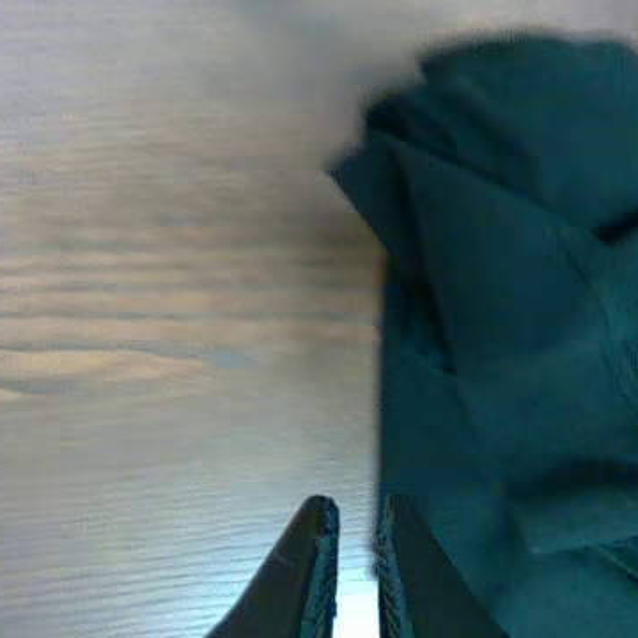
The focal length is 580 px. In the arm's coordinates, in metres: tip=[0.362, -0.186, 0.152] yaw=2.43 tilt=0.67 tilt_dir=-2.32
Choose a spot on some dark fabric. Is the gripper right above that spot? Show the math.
Dark fabric: at (617, 459)
Spot straight below the gripper: (332, 473)
Error right in the picture: about 0.125 m
Error up in the picture: about 0.008 m
Picture right, in the arm's axes = (cos(yaw), sin(yaw)) = (cos(2.43), sin(2.43)) = (-0.757, 0.653)
Picture up, in the arm's axes = (-sin(yaw), cos(yaw)) = (-0.653, -0.757)
Move = error right * picture right + error up * picture up = 0.125 * (-0.757, 0.653) + 0.008 * (-0.653, -0.757) = (-0.100, 0.076) m
New position = tip + move = (0.362, -0.186) + (-0.100, 0.076) = (0.262, -0.110) m
Distance to move = sqrt((-0.100)^2 + 0.076^2) = 0.126 m
Lined up (within 0.02 m)? 0.126 >= 0.02, so no
